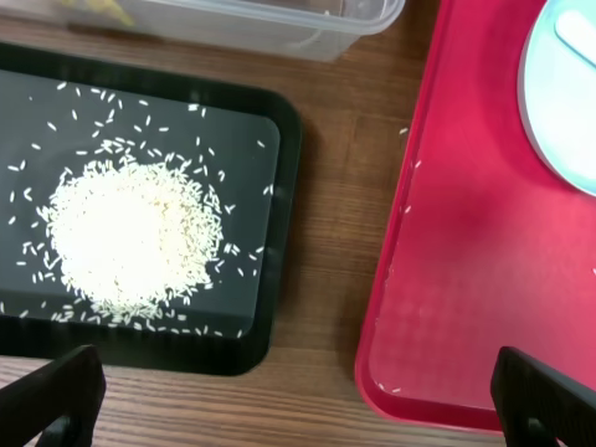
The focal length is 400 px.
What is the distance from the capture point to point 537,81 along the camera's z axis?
12.22 inches

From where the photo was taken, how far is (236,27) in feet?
0.738

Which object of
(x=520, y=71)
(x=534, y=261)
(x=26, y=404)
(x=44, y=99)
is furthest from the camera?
(x=534, y=261)

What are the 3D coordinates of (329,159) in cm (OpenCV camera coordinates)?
(2.3, -4.7, 29.8)

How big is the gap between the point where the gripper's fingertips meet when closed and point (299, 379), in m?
0.237

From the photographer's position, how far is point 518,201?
1.049 ft

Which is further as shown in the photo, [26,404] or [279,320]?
[279,320]

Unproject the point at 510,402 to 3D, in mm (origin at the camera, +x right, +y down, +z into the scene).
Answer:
(47, 39, 87)

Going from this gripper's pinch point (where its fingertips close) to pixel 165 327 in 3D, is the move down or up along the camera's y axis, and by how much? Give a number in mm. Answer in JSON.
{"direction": "down", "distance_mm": 42}

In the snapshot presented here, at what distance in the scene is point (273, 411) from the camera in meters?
0.316

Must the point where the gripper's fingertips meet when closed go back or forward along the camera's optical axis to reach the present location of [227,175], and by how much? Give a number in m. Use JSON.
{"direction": "forward", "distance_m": 0.192}

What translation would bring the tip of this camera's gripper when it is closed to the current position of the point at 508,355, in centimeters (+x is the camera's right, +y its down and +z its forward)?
(4.7, -0.4, -0.6)

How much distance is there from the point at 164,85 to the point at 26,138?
0.099 m

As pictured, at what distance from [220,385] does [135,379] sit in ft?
0.205

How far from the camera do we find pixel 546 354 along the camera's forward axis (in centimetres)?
33.9

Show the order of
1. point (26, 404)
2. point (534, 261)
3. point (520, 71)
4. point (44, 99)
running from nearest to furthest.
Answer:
point (26, 404), point (44, 99), point (520, 71), point (534, 261)

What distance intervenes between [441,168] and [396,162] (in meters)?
0.036

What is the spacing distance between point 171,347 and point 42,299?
95mm

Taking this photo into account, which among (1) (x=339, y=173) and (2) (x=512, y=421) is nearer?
(2) (x=512, y=421)

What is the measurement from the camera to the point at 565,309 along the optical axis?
33.6 centimetres

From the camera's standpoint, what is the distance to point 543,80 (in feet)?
1.020

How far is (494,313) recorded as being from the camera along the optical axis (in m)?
0.329

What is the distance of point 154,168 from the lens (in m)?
0.280

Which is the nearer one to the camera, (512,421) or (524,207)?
(512,421)

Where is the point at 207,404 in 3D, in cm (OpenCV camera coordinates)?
(-6.9, 13.9, 30.9)

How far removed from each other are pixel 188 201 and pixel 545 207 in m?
0.281

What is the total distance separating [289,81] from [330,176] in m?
0.074
